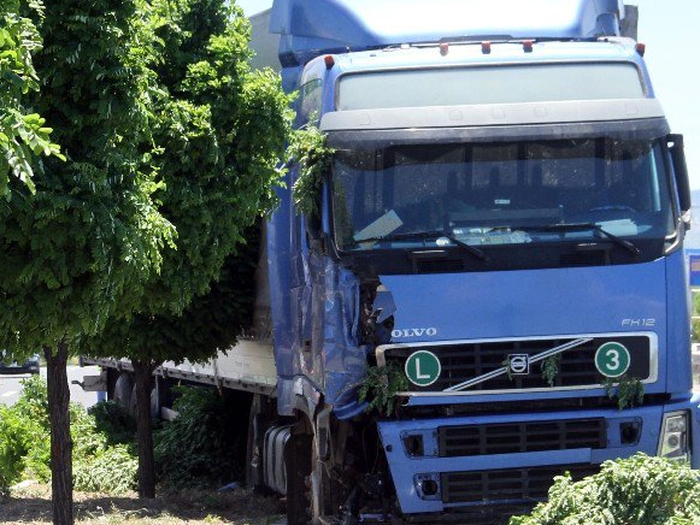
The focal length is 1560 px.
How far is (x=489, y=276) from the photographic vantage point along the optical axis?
31.9 ft

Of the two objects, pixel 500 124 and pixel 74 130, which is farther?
pixel 500 124

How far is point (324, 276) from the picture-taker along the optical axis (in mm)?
9884

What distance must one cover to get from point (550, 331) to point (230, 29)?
10.5 feet

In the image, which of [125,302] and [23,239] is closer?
[23,239]

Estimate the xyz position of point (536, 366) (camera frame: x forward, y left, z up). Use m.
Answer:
(9.77, -1.17, -0.65)

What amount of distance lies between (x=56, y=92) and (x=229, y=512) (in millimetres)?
5875

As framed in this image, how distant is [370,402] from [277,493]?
3853 mm

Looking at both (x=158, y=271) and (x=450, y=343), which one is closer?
(x=158, y=271)

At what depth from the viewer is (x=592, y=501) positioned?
9.19 m

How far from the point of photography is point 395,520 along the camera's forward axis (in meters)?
9.87

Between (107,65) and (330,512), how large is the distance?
3.51 meters

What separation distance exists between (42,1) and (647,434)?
15.2ft

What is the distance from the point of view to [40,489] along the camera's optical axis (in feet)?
48.5

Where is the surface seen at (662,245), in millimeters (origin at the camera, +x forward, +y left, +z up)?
(9928, -1989, 111)

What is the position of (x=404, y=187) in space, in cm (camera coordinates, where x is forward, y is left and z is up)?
(991, -34, 48)

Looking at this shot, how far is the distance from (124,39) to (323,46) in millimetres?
3316

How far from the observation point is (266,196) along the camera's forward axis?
10.6 metres

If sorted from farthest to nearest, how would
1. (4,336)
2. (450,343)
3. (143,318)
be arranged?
(143,318) > (450,343) > (4,336)

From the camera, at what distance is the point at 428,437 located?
31.9ft

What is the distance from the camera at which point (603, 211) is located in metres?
9.94

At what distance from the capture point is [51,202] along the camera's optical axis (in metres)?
7.04

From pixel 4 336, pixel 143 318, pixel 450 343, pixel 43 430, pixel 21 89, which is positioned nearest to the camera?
pixel 21 89
